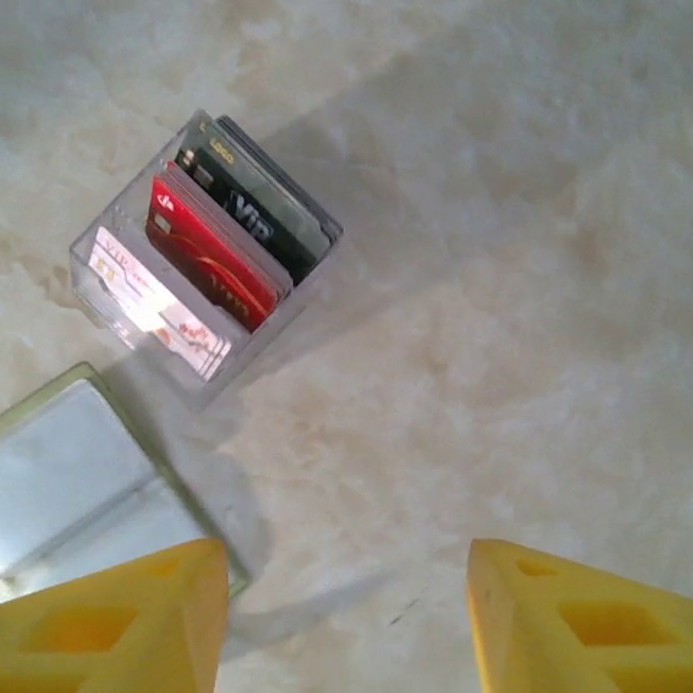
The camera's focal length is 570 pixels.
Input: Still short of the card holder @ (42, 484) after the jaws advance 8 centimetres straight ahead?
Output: Yes.
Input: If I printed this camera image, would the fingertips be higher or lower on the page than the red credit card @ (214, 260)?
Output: Lower.
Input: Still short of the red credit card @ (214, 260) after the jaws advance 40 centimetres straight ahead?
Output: No.
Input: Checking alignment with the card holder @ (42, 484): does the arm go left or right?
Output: Left.
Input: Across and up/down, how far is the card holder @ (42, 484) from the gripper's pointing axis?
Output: Left by 16.3 centimetres, down by 12.3 centimetres.
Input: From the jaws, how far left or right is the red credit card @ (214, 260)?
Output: Left by 6.5 centimetres.
